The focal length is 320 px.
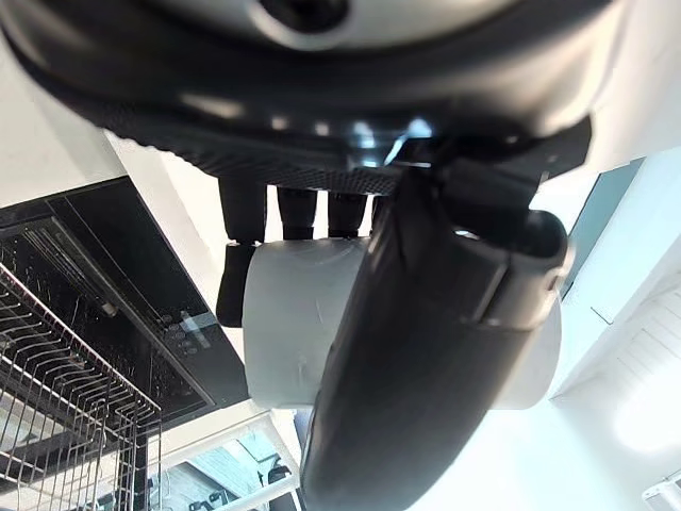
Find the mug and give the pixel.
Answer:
(299, 320)

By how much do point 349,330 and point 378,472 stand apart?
0.035m

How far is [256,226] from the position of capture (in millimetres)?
133

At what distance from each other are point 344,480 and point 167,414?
0.882 meters

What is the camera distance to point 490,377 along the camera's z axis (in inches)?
2.41

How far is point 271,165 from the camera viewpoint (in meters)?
0.063

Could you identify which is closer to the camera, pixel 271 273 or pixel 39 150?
pixel 271 273

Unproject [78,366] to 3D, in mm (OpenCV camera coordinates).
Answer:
(-499, 181, 588)

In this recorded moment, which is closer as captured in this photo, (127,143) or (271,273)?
(271,273)

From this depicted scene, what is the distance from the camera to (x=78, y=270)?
47.5cm

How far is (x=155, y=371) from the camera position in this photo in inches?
26.22

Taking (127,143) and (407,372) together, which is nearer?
(407,372)

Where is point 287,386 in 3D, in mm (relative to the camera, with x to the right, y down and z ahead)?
(-21, 39, 105)

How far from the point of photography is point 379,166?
6.1 centimetres

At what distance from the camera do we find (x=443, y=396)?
0.205 feet

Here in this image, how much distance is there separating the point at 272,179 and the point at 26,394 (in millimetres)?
778

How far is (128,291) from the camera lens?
1.707 feet

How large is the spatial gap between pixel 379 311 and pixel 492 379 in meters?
0.026
